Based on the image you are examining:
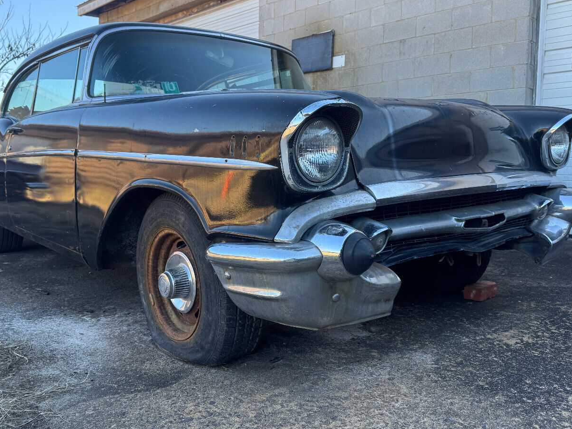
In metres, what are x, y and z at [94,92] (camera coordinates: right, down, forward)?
(-0.96, -0.62, 2.67)

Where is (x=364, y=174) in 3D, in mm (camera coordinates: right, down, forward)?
(269, -139, 1834)

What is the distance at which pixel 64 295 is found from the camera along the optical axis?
3156mm

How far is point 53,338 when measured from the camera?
2.44 m

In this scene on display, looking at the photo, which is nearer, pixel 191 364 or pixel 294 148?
pixel 294 148

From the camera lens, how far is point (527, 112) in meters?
2.57

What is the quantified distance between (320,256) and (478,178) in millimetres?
872

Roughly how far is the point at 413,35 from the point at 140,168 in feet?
15.3

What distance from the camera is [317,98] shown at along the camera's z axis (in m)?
1.67

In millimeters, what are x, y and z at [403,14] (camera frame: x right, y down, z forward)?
(1324, -2260, 5985)

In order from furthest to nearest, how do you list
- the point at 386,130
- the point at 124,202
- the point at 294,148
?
the point at 124,202 > the point at 386,130 > the point at 294,148

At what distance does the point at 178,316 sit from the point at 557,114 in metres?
1.98

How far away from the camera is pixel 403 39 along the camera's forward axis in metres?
6.02

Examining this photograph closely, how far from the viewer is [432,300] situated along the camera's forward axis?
9.76 feet

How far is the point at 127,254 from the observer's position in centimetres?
262

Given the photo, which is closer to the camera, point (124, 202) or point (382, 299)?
point (382, 299)

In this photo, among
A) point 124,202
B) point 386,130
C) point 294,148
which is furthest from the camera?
point 124,202

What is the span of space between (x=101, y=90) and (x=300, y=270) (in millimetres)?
1626

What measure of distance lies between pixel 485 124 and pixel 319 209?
1.05 m

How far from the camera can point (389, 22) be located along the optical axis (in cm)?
613

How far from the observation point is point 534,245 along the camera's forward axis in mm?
2445

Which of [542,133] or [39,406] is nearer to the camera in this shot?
[39,406]

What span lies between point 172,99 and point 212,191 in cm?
52
